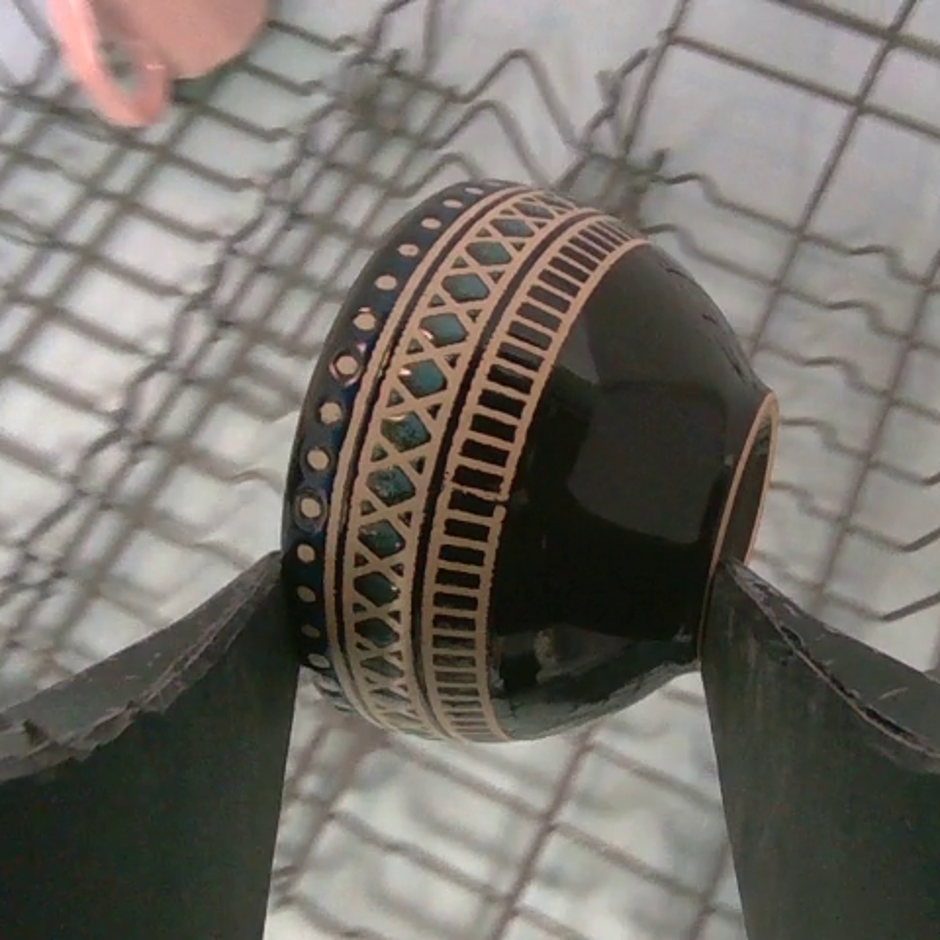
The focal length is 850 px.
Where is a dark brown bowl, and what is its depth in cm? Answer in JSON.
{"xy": [531, 461], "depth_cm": 11.9}
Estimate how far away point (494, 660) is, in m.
0.13
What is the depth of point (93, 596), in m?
0.31
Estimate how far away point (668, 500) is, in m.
0.13
